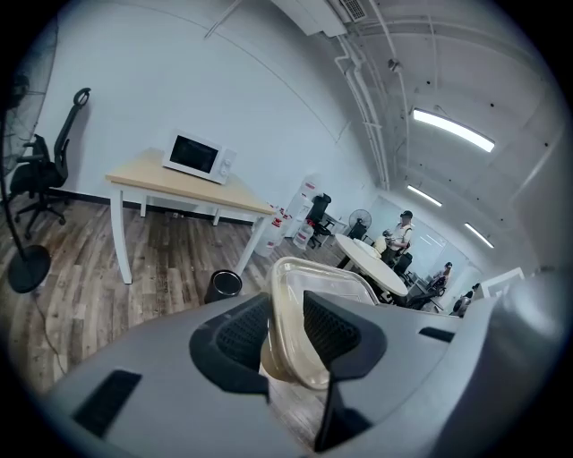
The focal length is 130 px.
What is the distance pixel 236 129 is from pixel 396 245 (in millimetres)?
3499

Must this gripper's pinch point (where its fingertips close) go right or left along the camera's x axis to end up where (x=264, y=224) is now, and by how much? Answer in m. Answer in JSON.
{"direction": "left", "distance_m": 0.190}

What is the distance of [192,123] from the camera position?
3.594 ft

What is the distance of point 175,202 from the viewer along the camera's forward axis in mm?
1447

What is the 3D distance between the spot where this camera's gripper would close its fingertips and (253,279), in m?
1.44

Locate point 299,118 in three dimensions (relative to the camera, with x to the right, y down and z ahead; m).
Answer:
(0.195, -1.711, 1.797)

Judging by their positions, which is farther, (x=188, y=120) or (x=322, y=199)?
(x=322, y=199)

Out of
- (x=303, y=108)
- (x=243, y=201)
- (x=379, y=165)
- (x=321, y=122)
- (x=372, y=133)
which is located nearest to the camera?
(x=243, y=201)

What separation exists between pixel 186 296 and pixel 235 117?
1929 millimetres

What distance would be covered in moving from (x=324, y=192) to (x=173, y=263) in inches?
129.02

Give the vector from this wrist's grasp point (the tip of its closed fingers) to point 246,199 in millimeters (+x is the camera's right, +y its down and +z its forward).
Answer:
(-296, -249, 829)

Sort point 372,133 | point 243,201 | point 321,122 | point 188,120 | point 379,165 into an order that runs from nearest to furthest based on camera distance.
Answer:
point 243,201 < point 188,120 < point 321,122 < point 372,133 < point 379,165

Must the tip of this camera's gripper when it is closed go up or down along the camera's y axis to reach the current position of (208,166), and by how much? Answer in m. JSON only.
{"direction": "up", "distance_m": 0.464}

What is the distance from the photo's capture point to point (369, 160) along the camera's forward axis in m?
3.82

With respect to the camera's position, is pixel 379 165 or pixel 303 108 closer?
pixel 303 108

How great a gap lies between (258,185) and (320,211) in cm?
187.2

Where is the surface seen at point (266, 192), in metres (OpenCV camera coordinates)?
(-0.354, -0.593, 2.275)

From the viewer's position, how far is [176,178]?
2.091 ft

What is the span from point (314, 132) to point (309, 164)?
58.9cm

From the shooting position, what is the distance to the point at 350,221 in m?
5.13

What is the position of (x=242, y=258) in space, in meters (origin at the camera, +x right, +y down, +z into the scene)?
(-0.420, 0.298, 1.222)

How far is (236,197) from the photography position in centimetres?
89.0

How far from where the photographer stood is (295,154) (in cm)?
217.1

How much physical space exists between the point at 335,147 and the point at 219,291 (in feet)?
10.52

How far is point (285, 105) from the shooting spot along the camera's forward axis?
1.54 meters

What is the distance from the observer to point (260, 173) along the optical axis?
6.590 feet
